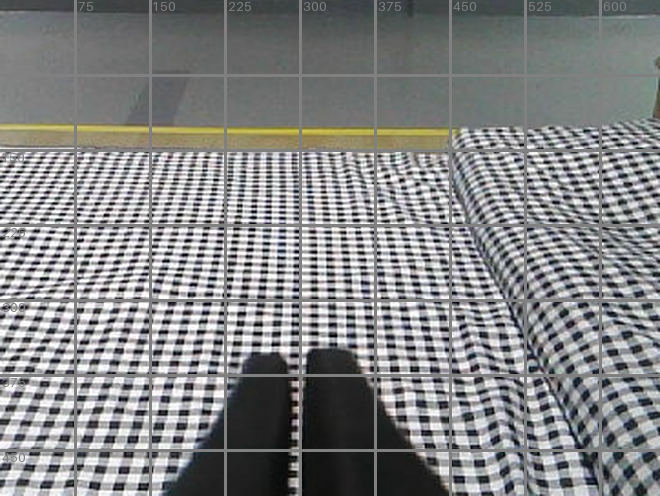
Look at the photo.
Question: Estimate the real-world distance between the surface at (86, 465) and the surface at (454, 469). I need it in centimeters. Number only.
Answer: 31.3

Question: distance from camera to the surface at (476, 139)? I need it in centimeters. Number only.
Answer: 136.5

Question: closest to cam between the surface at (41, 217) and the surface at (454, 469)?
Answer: surface at (454, 469)

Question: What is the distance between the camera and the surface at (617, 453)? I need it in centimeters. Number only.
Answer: 75.1

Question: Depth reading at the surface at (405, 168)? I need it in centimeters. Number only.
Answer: 140.9

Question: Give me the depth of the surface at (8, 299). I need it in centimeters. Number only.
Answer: 102.1

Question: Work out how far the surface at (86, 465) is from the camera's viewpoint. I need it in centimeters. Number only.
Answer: 77.6

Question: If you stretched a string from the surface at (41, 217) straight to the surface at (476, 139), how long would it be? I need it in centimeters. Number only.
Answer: 64.3

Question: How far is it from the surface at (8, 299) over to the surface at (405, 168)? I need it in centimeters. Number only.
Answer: 64.5

